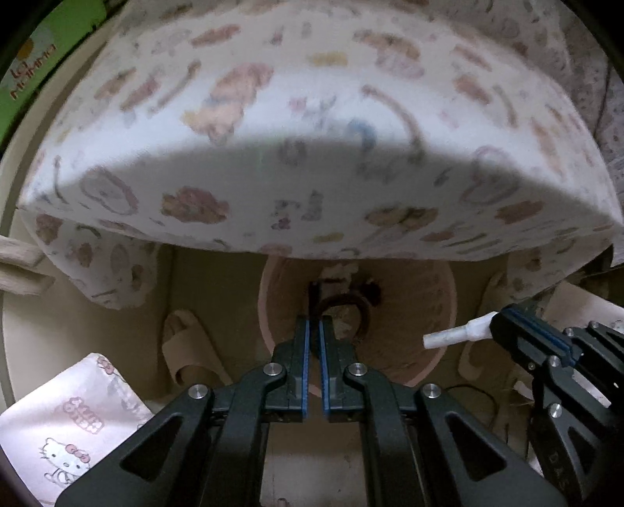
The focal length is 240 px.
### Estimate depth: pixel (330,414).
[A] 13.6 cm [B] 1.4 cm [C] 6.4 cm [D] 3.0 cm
[C]

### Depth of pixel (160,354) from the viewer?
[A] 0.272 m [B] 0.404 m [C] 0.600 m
[B]

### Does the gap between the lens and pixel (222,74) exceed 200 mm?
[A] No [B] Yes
[A]

